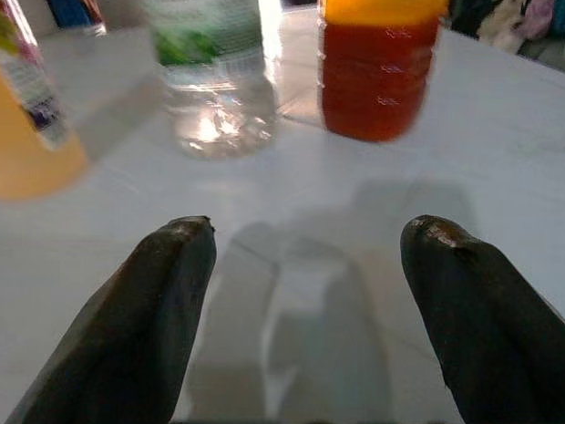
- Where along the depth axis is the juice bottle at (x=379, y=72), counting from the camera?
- 19.6 centimetres
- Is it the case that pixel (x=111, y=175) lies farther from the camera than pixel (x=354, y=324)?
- yep
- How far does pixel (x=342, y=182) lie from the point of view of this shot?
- 18.7 centimetres
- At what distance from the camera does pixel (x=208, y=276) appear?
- 10.0 centimetres
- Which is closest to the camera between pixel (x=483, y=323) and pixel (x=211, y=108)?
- pixel (x=483, y=323)
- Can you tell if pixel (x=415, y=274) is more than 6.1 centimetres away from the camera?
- yep
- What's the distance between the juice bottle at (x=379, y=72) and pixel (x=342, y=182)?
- 6.4 centimetres
